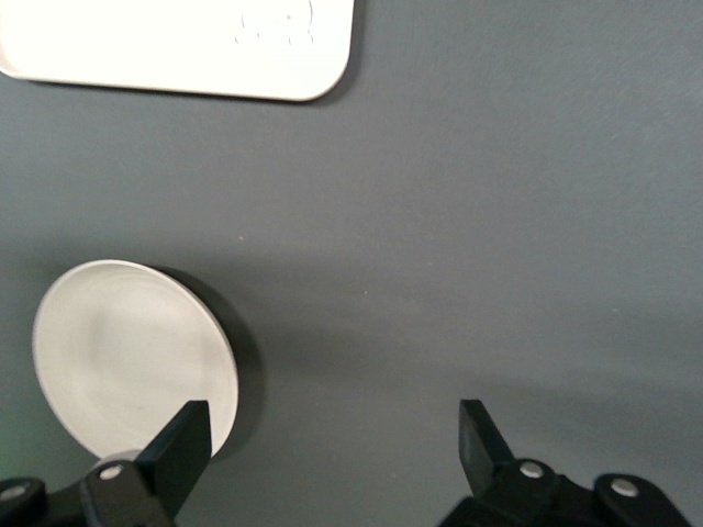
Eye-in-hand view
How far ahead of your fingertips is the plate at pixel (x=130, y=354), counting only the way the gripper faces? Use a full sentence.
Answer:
The axial distance from the jaws to the plate at pixel (x=130, y=354) is 21.6 cm.
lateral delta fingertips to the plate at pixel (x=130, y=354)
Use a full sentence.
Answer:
The lateral move that lines the hand up with the plate at pixel (x=130, y=354) is 19.0 cm left.
